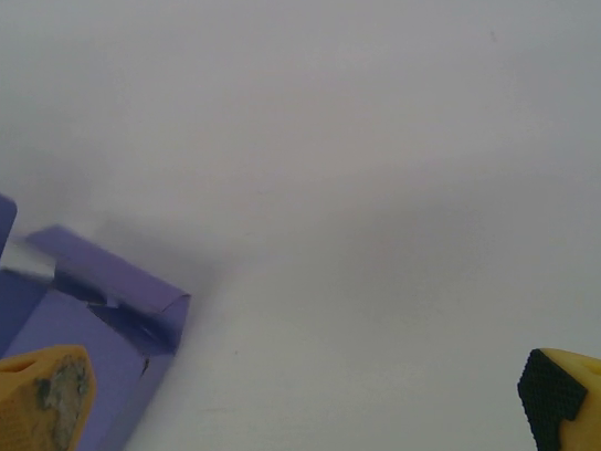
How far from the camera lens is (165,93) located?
377mm

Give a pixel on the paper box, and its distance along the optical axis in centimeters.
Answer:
(125, 283), 27.1 centimeters

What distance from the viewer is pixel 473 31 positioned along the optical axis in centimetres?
35.7

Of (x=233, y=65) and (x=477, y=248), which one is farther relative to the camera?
(x=233, y=65)

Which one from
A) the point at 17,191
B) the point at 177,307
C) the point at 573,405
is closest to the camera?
the point at 573,405

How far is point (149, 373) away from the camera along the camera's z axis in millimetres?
263

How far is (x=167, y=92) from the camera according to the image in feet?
1.239

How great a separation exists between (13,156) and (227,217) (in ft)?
0.691

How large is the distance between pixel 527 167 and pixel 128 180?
299 mm

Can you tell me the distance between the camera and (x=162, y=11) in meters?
0.425

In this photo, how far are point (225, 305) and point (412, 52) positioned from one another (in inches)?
10.03

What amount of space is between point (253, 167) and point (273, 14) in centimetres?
17.0

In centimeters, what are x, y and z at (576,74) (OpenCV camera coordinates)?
(21.3, -11.6, 32.4)

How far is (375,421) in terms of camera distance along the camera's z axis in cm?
24.6

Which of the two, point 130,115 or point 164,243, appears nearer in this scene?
point 164,243

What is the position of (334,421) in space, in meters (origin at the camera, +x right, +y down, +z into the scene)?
(0.019, 0.112, 0.249)

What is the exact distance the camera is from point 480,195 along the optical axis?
294mm

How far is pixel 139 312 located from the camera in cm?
26.4
